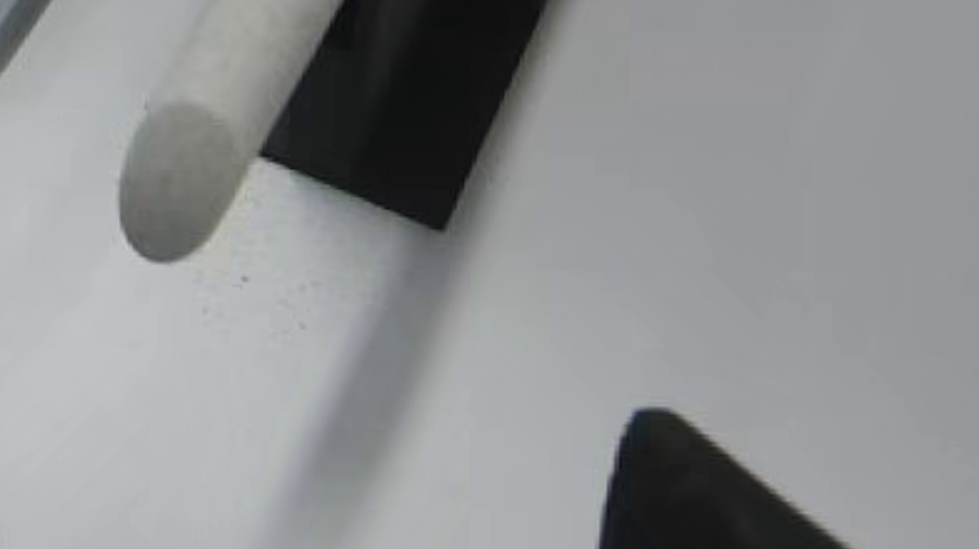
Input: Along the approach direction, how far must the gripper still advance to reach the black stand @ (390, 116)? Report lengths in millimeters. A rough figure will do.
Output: about 235 mm
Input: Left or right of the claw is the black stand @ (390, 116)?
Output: right
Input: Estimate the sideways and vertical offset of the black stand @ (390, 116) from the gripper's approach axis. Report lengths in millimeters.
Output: right: 30 mm / down: 33 mm
